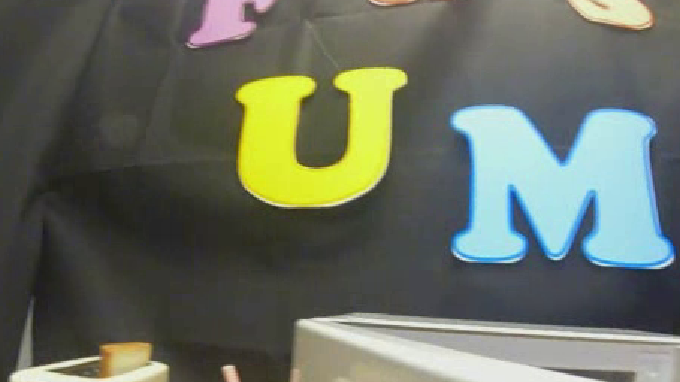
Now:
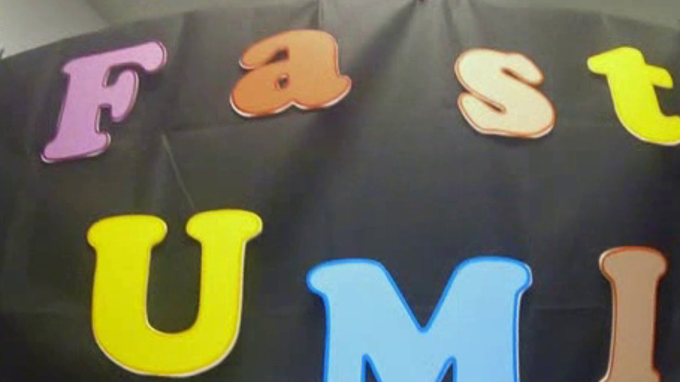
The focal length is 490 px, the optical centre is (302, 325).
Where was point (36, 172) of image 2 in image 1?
[182, 55]
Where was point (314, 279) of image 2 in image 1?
[457, 121]
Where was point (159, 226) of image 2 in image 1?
[307, 82]
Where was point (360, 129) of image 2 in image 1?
[485, 15]
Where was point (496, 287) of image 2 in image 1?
[626, 132]
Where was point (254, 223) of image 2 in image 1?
[400, 76]
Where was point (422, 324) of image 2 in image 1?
[561, 159]
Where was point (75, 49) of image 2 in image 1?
out of view
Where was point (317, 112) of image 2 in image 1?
[447, 1]
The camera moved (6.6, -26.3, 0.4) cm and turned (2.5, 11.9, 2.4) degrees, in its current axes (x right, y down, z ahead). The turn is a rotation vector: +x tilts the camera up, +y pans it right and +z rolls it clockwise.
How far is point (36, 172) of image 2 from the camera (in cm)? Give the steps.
In image 1: (182, 55)
Lens distortion: too large to triangulate
Estimated depth: about 82.4 cm
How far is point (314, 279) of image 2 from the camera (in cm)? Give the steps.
In image 1: (457, 121)
Lens distortion: too large to triangulate
Estimated depth: about 72.7 cm
